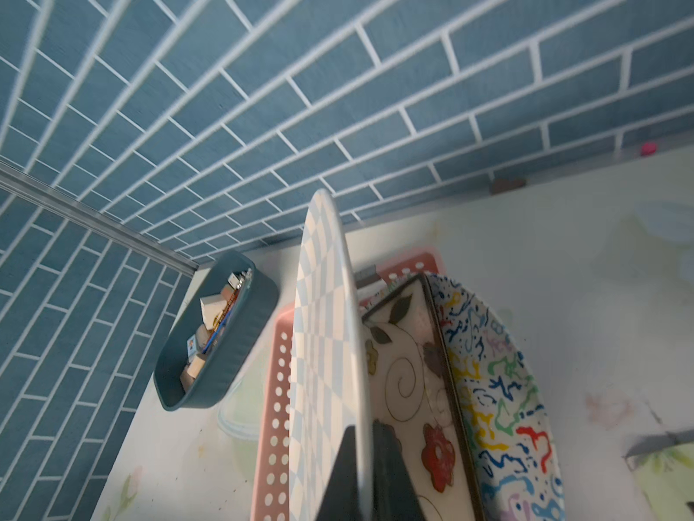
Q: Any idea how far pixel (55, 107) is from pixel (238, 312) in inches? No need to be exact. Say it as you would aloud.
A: fourteen inches
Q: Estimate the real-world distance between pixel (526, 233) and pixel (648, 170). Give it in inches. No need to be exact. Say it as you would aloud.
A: four inches
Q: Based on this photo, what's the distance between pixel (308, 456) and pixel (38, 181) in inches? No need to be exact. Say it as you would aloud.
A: twenty-nine inches
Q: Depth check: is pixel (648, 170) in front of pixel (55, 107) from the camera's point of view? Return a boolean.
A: true
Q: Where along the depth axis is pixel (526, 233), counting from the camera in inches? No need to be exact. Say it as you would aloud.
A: twelve inches
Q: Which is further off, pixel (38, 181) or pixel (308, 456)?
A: pixel (38, 181)
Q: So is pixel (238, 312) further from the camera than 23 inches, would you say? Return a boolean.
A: false
